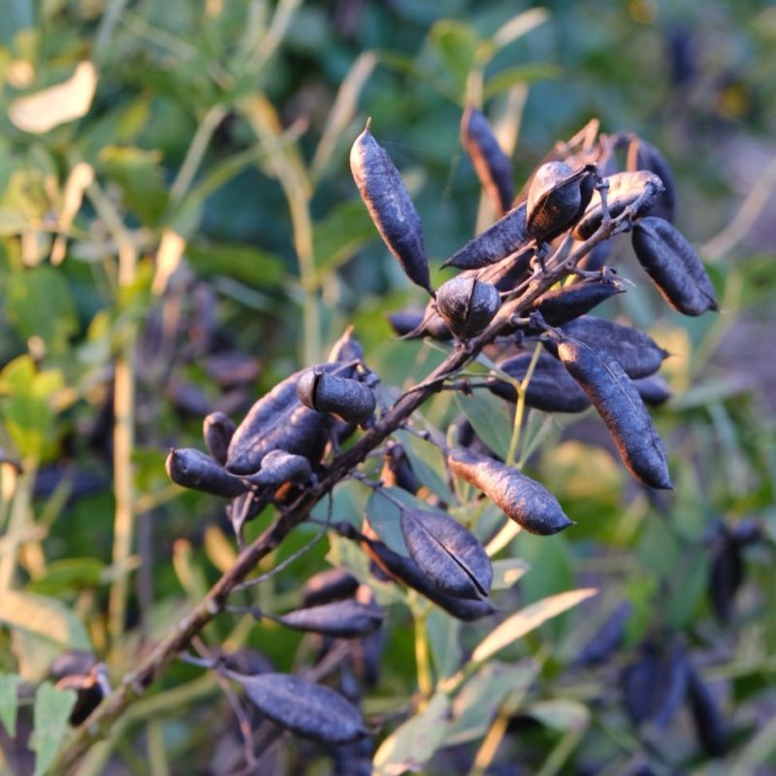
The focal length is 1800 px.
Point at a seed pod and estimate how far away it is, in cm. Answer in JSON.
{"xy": [391, 208], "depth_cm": 42.2}
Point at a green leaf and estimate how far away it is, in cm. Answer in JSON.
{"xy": [528, 621], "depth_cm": 49.1}
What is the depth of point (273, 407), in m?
0.433
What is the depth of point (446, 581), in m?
0.415
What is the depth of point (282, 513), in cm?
44.0
